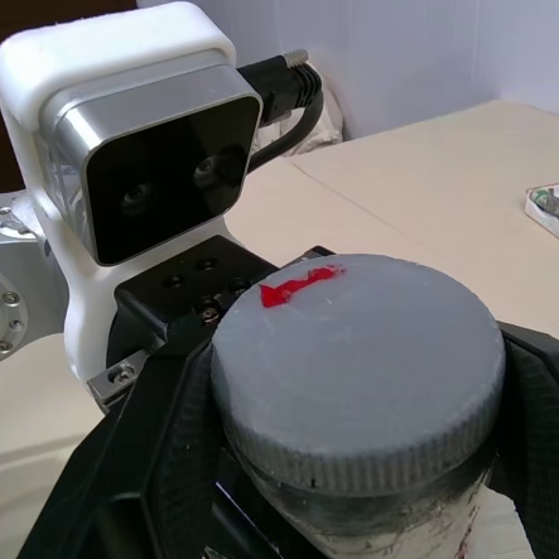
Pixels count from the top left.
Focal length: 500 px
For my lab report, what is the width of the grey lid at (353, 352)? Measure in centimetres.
4.6 centimetres
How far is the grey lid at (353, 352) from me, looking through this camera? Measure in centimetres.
7.9 centimetres
